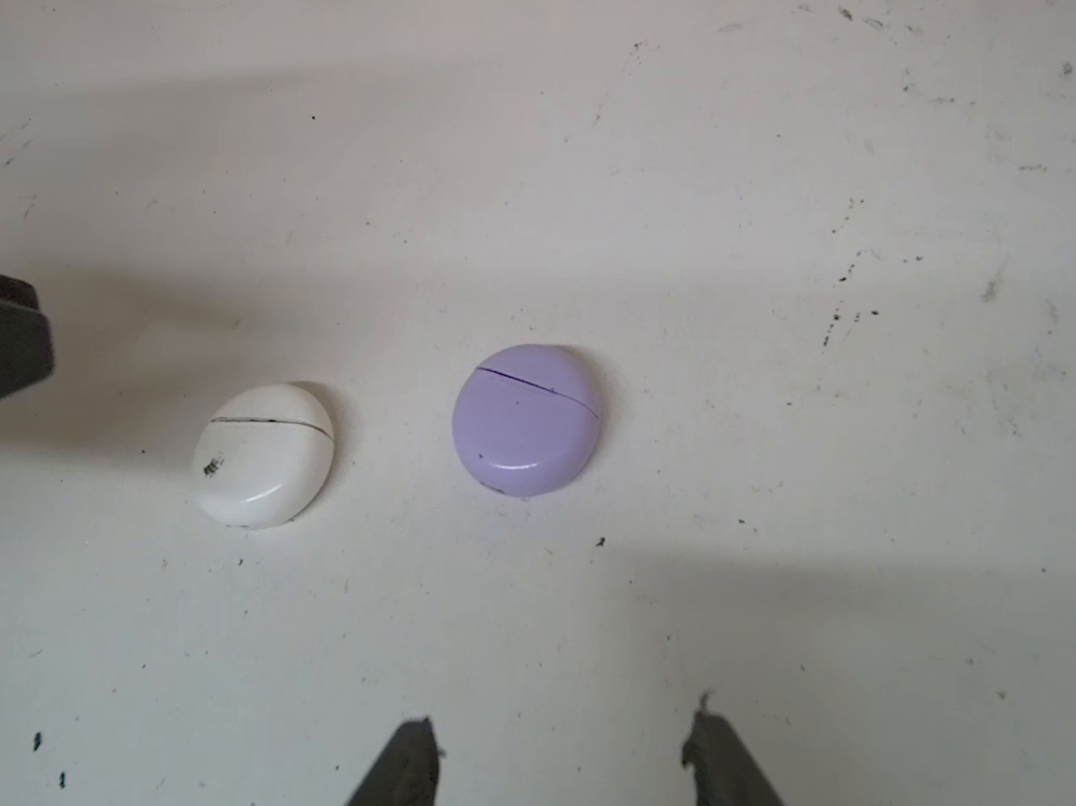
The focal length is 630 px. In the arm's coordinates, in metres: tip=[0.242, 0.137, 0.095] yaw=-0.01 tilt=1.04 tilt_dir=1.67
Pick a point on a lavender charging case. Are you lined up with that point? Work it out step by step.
Lavender charging case: at (529, 402)
Where the gripper would land, going straight down: (613, 781)
Error right in the image ≈ -0.019 m
Error up in the image ≈ 0.099 m
Image right, in the arm's axes = (cos(yaw), sin(yaw)) = (cos(-0.01), sin(-0.01)) = (1.000, -0.010)
Image up, in the arm's axes = (-sin(yaw), cos(yaw)) = (0.010, 1.000)
Move = error right * image right + error up * image up = -0.019 * (1.000, -0.010) + 0.099 * (0.010, 1.000) = (-0.018, 0.099) m
New position = tip + move = (0.242, 0.137) + (-0.018, 0.099) = (0.224, 0.236) m
Length of the move = sqrt((-0.018)^2 + 0.099^2) = 0.101 m
Lined up (within 0.02 m)? 0.101 >= 0.02, so no
